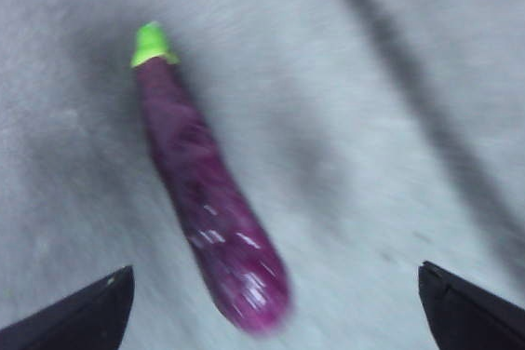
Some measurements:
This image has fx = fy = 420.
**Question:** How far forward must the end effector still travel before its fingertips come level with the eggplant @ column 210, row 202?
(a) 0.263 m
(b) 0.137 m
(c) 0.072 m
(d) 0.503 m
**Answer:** (c) 0.072 m

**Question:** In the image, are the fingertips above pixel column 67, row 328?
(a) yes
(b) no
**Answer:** (a) yes

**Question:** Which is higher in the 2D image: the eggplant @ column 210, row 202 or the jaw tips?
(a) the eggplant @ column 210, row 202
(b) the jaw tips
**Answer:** (a) the eggplant @ column 210, row 202

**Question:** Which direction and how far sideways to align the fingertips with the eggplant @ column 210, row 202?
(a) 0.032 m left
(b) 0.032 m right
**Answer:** (a) 0.032 m left

